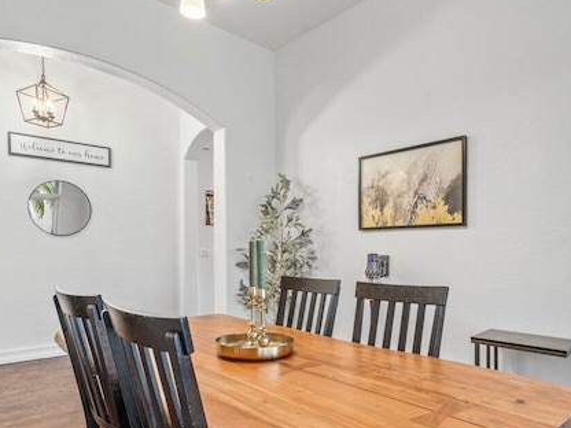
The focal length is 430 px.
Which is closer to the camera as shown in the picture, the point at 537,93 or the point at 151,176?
the point at 537,93

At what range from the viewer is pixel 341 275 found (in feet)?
12.3

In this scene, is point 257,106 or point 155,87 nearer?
point 155,87

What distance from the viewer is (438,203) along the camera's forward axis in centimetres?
303

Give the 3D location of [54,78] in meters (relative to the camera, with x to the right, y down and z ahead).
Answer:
(-2.44, -1.42, 4.79)

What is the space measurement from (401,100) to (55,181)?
3639mm

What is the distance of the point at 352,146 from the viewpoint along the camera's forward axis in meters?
3.71

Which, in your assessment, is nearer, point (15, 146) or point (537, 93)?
point (537, 93)

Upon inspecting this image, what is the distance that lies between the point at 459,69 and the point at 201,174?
12.1 ft

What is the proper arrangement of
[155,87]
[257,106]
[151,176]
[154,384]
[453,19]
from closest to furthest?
1. [154,384]
2. [453,19]
3. [155,87]
4. [257,106]
5. [151,176]

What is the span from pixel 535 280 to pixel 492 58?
147 centimetres

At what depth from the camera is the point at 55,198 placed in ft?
15.4

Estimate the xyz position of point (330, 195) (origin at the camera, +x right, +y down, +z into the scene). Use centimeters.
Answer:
(42, -16, 390)

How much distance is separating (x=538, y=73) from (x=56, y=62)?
4615mm

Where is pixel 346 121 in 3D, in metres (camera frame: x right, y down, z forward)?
(0.54, -0.80, 3.77)

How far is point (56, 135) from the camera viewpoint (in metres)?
4.77

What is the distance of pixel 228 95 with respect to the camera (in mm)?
4152

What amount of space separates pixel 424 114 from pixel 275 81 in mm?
1912

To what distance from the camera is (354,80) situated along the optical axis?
12.2 ft

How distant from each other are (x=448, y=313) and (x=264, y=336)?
5.81 feet

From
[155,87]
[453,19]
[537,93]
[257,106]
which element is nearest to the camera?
[537,93]

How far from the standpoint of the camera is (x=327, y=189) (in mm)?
3923

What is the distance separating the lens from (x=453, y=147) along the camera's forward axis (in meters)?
2.96
